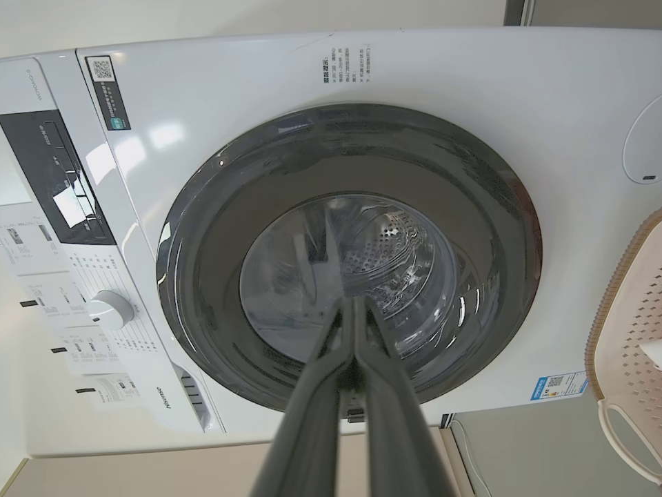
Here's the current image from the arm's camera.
> How far from the camera would you say pixel (316, 222) is? A rough figure will do.
The camera sees pixel (316, 222) at a depth of 452 mm.
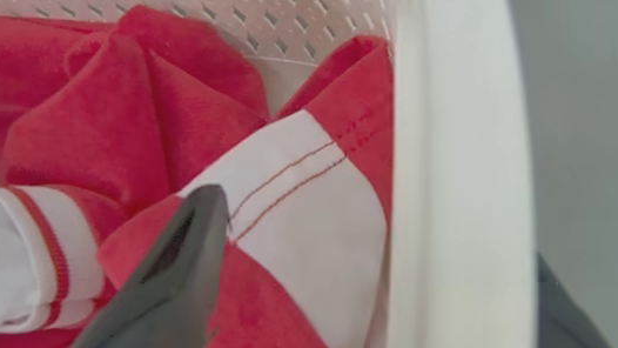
> How far from the camera would you say pixel (28, 93) is? A rough figure will do.
The camera sees pixel (28, 93) at a depth of 191 mm.
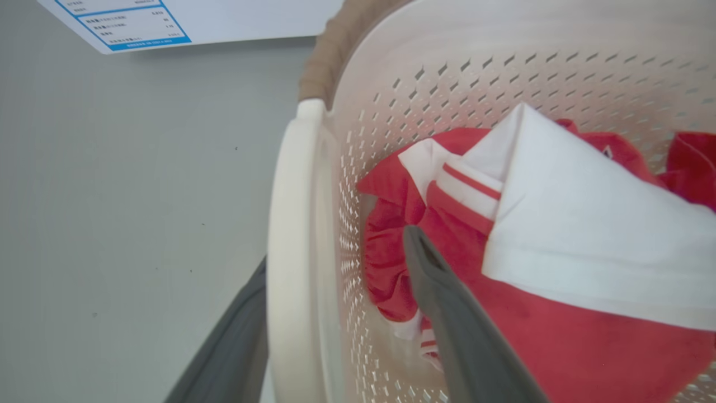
> How far from the camera would you say pixel (450, 93) is? A rough figure will do.
The camera sees pixel (450, 93) at a depth of 151 mm.
